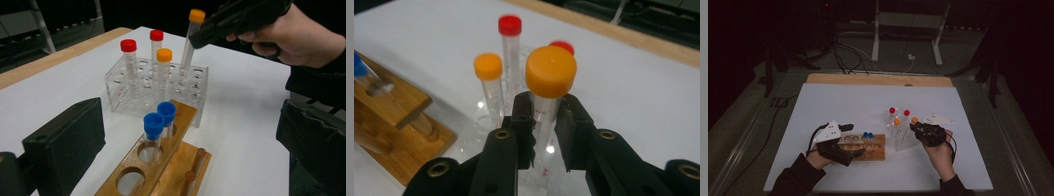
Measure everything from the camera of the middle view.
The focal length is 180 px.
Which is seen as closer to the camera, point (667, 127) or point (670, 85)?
point (667, 127)

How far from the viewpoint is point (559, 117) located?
91 millimetres

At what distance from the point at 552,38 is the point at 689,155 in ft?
0.91

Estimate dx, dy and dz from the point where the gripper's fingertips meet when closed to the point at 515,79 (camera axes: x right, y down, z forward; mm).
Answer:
(-22, -27, 84)

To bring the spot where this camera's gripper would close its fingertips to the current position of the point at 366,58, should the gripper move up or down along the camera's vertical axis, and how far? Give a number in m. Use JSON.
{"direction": "up", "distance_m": 0.047}

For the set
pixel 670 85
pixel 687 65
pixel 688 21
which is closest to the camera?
pixel 670 85

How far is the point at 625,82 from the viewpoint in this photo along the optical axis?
28.9 cm

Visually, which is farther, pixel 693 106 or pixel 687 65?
pixel 687 65

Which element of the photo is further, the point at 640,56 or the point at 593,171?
the point at 640,56

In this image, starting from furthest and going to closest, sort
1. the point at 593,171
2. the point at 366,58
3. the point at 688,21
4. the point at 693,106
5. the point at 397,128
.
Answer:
the point at 688,21 > the point at 693,106 > the point at 366,58 > the point at 397,128 > the point at 593,171

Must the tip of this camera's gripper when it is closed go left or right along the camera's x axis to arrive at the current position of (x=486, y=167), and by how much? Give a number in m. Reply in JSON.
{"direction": "left", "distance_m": 0.021}

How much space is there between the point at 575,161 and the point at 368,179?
22.9 cm

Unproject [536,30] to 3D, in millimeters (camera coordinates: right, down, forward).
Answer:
(21, -142, 375)

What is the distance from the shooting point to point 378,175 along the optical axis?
19.2 centimetres

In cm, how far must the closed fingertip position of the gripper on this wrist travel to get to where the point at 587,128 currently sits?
4.3

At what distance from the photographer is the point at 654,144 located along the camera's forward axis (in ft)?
0.72

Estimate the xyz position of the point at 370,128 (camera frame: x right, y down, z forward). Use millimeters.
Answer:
(-186, 37, 210)

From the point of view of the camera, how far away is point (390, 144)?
0.649 feet

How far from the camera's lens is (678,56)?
14.07 inches

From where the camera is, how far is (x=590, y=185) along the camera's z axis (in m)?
0.07

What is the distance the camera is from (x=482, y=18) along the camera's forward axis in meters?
0.40

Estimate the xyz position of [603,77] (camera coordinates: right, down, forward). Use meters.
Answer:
(0.127, -0.034, 0.295)

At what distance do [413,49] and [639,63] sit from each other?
1.360ft

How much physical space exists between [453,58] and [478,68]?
0.21 metres

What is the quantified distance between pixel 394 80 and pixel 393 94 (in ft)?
0.06

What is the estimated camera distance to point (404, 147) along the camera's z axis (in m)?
0.20

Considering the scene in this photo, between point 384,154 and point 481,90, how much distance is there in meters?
0.14
